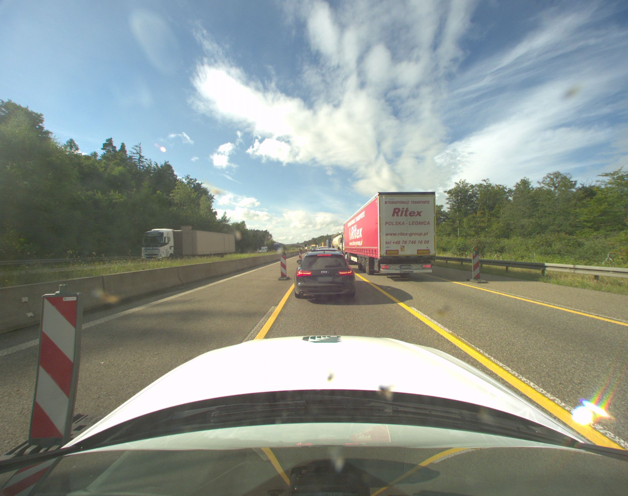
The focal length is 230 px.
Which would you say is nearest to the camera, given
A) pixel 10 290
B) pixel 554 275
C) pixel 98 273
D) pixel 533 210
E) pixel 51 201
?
pixel 10 290

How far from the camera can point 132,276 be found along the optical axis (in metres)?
7.74

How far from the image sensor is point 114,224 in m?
32.9

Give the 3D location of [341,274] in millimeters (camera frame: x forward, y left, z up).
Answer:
(6526, -633, -761)

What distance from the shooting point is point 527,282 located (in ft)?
31.4

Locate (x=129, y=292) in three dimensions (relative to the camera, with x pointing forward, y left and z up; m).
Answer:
(7.43, 5.99, -1.43)

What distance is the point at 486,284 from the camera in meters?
9.22

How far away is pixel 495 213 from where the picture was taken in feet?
249

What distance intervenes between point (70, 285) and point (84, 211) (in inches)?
1261

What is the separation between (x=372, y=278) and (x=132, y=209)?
4086cm

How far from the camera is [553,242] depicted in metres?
20.4

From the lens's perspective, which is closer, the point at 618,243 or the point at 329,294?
the point at 329,294

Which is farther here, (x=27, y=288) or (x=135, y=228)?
(x=135, y=228)

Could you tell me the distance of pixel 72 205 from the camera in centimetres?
2712

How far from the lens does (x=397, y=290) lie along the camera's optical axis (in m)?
8.21

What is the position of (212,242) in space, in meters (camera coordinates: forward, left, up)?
(37.44, 16.82, 0.64)

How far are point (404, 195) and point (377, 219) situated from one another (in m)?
1.52

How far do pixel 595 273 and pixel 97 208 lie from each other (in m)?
49.6

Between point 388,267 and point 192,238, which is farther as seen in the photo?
point 192,238

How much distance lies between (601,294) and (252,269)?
16763 millimetres

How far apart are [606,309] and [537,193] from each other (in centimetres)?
6853

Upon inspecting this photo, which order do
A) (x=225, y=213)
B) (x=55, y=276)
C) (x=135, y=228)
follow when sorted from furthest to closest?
1. (x=225, y=213)
2. (x=135, y=228)
3. (x=55, y=276)

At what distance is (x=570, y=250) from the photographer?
1776 centimetres
